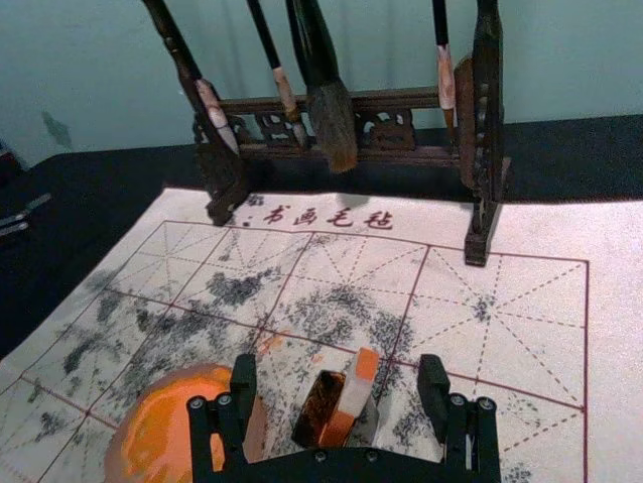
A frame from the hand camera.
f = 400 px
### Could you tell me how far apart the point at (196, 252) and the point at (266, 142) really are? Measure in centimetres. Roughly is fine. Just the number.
13

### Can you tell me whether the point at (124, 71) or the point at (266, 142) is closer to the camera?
point at (266, 142)

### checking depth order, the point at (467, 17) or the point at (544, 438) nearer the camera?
point at (544, 438)

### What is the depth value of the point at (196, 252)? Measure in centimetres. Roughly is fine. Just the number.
39

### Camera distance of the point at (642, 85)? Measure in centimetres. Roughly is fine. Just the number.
32

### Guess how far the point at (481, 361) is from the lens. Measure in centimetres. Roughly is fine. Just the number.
23

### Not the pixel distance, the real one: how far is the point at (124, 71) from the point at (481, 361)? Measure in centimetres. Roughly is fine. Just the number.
56

